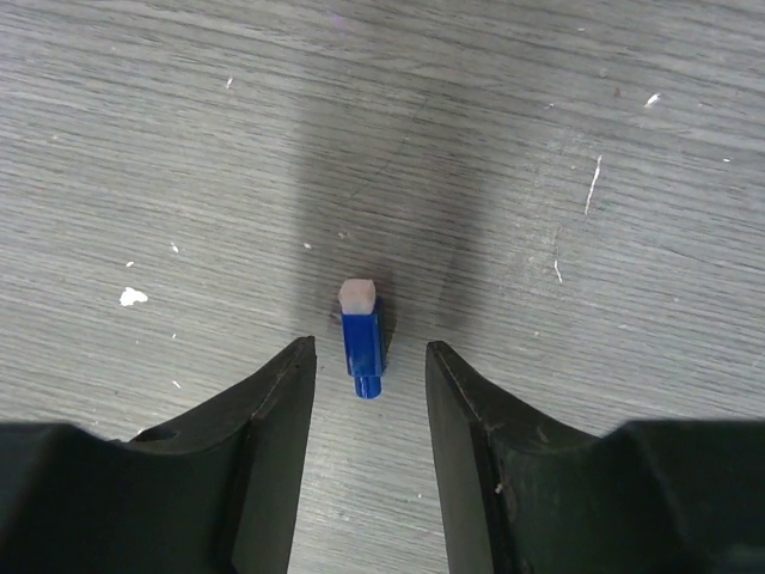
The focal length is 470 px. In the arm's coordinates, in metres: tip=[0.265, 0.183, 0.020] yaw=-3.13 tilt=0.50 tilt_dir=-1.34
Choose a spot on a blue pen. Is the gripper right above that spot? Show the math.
Blue pen: pixel (360, 301)
Going straight down, the gripper lands at: (369, 348)
Error right in the image ≈ -0.002 m
Error up in the image ≈ 0.016 m
Image right, in the arm's axes = (cos(yaw), sin(yaw)) = (cos(-3.13), sin(-3.13)) = (-1.000, -0.012)
Image up, in the arm's axes = (-sin(yaw), cos(yaw)) = (0.012, -1.000)
Move = error right · image right + error up · image up = -0.002 · (-1.000, -0.012) + 0.016 · (0.012, -1.000) = (0.002, -0.016) m
Goal = tip + move = (0.265, 0.183) + (0.002, -0.016) = (0.267, 0.167) m
Length of the move = √(0.002² + (-0.016)²) = 0.016 m
Lined up (within 0.02 m)? 0.016 < 0.02, so yes
